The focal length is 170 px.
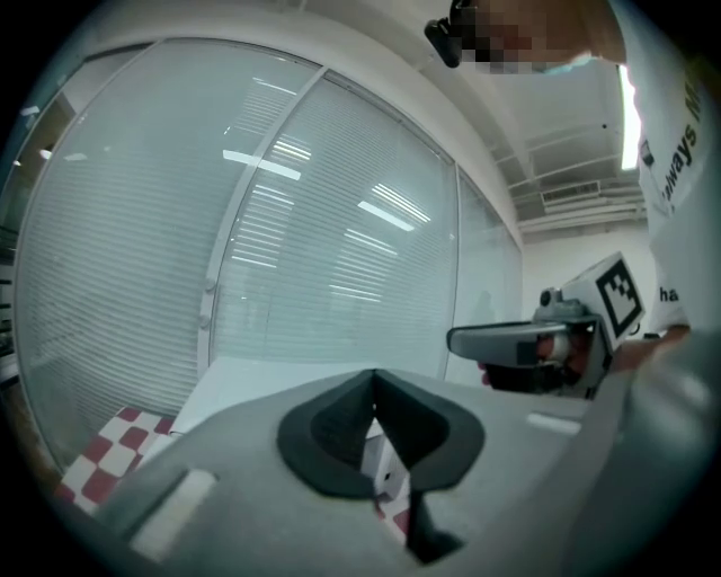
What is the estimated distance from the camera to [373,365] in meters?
0.726

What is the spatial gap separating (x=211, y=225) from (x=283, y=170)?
1.102 ft

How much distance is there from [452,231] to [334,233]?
35.24 inches

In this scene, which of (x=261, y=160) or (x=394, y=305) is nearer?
(x=261, y=160)

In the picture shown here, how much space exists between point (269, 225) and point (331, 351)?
1.697ft

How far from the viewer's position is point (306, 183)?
60.1 centimetres

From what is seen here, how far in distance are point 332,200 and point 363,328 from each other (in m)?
0.559

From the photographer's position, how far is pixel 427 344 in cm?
93.3

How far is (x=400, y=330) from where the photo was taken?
0.823 meters

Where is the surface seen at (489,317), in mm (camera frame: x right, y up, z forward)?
(1268, -302, 1446)

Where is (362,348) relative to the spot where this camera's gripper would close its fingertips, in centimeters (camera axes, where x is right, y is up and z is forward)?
(-0.6, -21.3, 59.7)

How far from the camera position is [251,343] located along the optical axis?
1.603 feet

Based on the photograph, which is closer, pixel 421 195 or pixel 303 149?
pixel 303 149

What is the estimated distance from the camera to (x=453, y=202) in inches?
45.01

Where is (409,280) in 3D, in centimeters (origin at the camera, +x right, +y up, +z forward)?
(24.8, 3.6, 86.4)

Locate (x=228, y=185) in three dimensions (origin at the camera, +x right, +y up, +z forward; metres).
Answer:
(-0.461, 0.351, 0.445)

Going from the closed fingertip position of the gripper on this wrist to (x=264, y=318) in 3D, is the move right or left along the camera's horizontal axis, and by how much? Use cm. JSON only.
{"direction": "left", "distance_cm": 33.3}

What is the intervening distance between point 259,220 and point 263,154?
27.9 centimetres

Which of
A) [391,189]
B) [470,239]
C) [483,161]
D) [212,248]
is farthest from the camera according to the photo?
[483,161]

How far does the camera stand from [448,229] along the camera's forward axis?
3.549ft

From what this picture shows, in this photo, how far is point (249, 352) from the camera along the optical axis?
0.481m

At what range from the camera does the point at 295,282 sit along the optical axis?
22.80 inches

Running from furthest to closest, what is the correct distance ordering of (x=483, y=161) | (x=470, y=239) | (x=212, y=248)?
(x=483, y=161) → (x=470, y=239) → (x=212, y=248)

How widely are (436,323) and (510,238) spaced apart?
2315mm

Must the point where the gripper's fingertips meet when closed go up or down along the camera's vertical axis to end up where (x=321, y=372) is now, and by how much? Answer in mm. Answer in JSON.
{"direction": "down", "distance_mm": 276}

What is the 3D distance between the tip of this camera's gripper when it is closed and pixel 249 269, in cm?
55.1
